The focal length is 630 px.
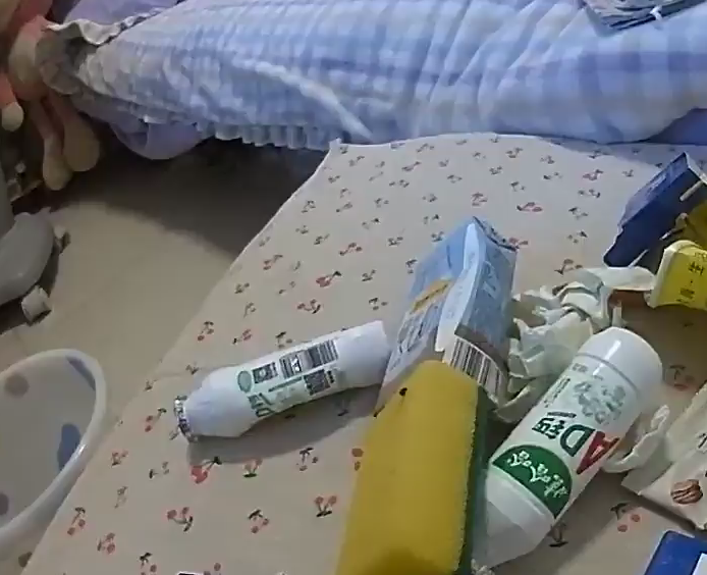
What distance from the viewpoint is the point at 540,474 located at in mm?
215

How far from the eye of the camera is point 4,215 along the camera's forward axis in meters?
1.309

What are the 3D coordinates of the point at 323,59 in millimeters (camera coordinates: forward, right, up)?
(769, -48, 291)

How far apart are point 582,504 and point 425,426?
0.082 metres

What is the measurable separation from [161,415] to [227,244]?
2.804ft

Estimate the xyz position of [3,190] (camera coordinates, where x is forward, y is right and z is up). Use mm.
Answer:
(1301, -825, 256)

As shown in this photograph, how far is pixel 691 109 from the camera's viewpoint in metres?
0.436

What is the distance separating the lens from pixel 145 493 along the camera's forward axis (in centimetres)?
31.1

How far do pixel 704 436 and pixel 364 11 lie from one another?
0.658 metres

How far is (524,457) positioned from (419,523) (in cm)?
5.4

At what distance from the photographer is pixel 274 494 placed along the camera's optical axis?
0.940 feet

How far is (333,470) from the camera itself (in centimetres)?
28.9

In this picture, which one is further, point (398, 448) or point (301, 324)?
point (301, 324)

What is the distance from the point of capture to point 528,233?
0.410 metres

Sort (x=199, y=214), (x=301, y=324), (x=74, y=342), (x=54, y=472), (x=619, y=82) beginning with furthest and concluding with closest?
(x=199, y=214), (x=74, y=342), (x=54, y=472), (x=619, y=82), (x=301, y=324)

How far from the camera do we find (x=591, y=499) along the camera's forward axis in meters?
0.239

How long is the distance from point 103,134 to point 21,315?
2.056 ft

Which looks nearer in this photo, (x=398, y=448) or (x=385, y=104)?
(x=398, y=448)

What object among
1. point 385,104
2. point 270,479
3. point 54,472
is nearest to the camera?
point 270,479

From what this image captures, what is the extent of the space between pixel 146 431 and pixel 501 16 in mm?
500

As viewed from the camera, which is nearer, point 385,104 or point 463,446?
point 463,446

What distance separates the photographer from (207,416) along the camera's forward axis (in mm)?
307

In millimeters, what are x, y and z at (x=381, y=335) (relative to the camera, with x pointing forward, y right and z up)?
(314, 14, -24)
